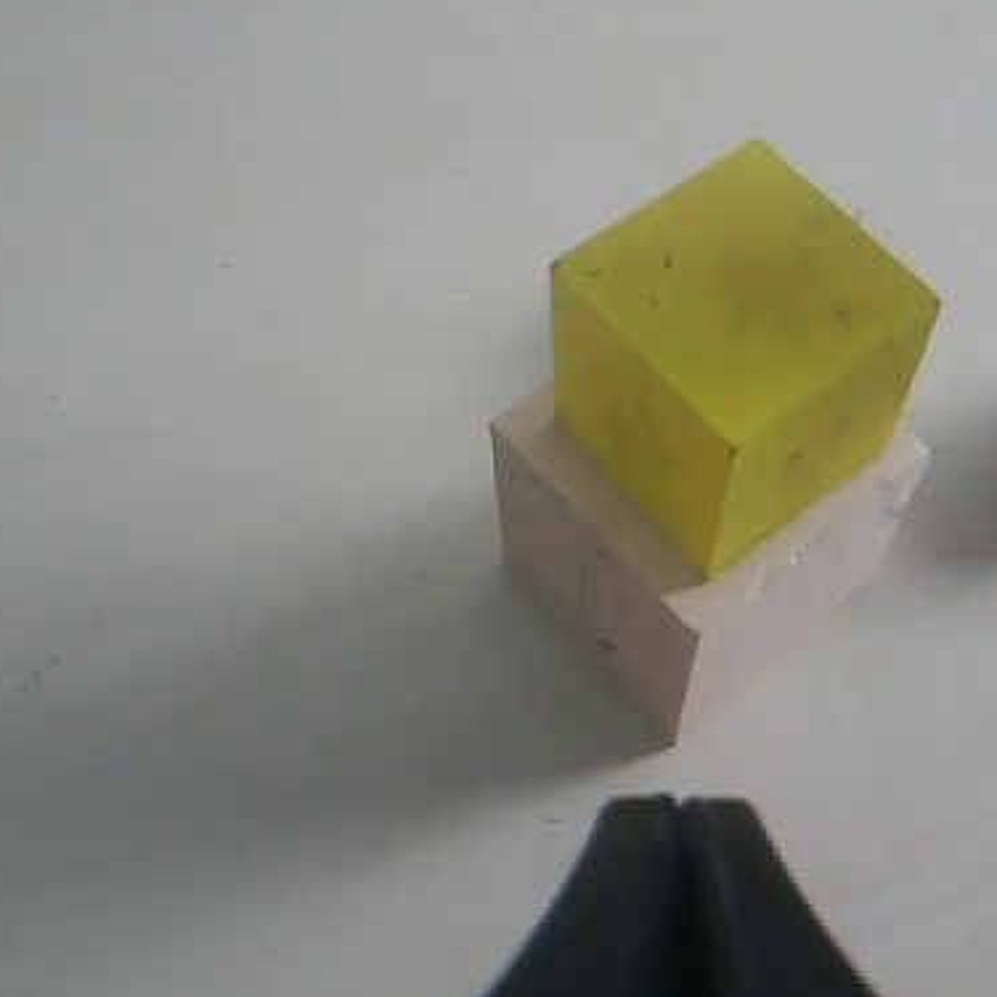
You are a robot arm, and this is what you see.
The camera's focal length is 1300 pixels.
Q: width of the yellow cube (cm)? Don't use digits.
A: eight centimetres
